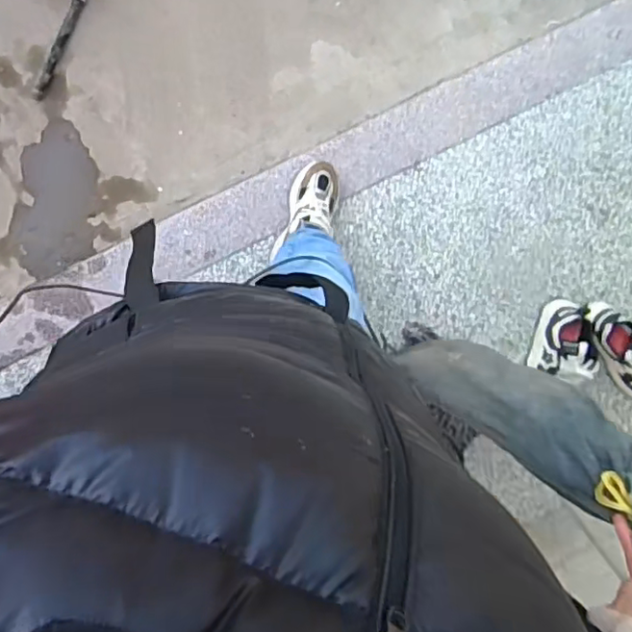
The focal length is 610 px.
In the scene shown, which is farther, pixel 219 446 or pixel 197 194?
pixel 197 194

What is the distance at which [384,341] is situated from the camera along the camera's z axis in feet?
4.514

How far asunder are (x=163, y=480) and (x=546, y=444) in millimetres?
635

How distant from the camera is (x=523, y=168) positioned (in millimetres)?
1337

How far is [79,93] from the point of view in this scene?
1318mm

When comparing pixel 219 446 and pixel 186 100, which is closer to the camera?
pixel 219 446

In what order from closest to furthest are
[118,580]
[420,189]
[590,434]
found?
1. [118,580]
2. [590,434]
3. [420,189]

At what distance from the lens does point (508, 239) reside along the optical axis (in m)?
1.368

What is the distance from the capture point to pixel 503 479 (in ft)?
5.120

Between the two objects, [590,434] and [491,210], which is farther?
[491,210]

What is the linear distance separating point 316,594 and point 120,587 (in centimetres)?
6.0

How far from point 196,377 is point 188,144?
122.5 centimetres

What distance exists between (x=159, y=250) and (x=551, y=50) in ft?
3.063

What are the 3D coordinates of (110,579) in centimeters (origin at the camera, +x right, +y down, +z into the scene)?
(-5.6, 6.9, 16.5)

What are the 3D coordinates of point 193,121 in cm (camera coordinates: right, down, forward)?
(-28.7, -45.4, 135.1)

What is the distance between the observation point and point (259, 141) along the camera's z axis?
1381 millimetres

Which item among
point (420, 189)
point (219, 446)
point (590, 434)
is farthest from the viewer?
point (420, 189)

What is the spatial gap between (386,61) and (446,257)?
465 mm

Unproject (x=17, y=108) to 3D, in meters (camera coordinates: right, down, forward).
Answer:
(-0.700, -0.487, 1.308)

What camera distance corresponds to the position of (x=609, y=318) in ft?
4.403

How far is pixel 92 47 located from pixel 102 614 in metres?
1.412

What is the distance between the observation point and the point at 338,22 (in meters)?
1.347

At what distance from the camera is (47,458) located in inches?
7.15
